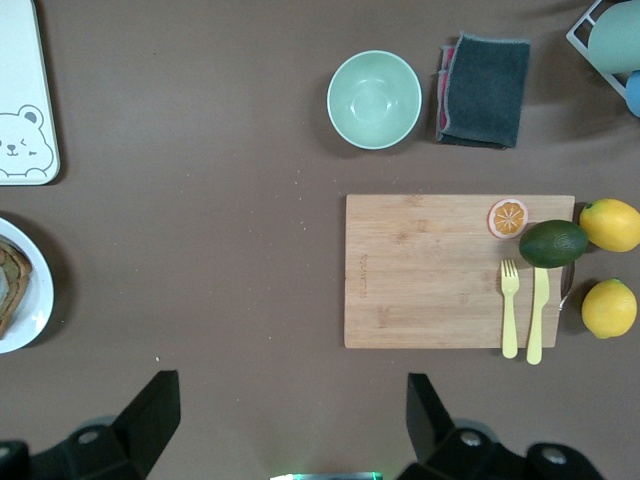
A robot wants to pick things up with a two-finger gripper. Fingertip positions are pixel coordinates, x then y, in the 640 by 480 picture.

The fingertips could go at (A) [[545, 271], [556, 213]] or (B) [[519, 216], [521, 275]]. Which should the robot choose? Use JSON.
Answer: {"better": "A", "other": "slips"}

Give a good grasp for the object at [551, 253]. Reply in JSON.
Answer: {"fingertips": [[534, 272], [563, 213]]}

